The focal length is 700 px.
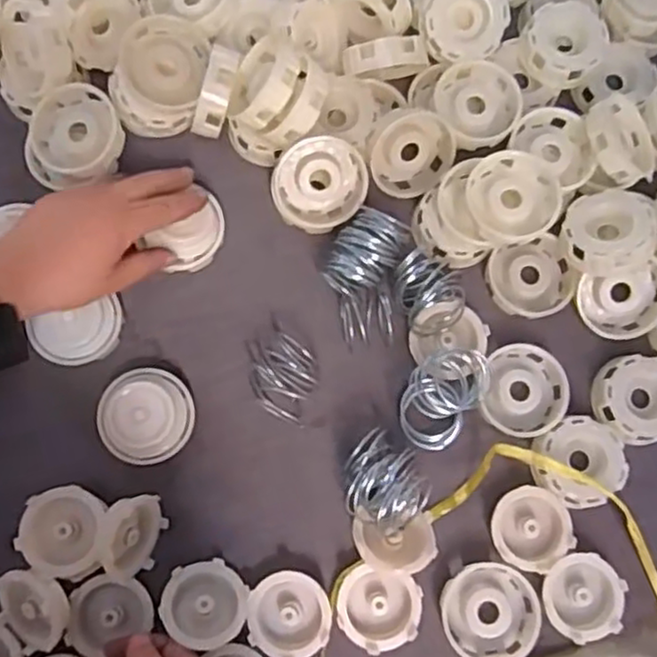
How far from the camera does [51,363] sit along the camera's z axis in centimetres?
47.0

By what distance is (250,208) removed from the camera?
50.3 cm

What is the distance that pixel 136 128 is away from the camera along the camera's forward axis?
48.5 cm

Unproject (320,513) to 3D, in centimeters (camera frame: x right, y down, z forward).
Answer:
(-0.6, 12.2, 46.3)

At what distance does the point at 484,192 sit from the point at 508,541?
9.07 inches

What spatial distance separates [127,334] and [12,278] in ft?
0.35

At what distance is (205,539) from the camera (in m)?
0.46

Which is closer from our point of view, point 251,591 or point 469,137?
point 251,591

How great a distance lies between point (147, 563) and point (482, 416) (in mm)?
240

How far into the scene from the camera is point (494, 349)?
1.584ft

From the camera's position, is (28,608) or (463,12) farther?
(463,12)

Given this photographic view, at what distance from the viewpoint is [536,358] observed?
0.49m

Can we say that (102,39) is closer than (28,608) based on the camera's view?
No

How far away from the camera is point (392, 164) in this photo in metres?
0.50

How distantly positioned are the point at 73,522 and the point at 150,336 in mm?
130

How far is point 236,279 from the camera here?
1.614 ft

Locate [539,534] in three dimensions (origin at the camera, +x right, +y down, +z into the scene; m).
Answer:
(0.137, 0.133, 0.457)

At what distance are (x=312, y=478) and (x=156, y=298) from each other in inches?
6.44

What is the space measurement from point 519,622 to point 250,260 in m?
0.30

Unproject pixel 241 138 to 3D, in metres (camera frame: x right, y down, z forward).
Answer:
(-0.061, -0.133, 0.493)

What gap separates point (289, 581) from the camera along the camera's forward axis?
17.62 inches
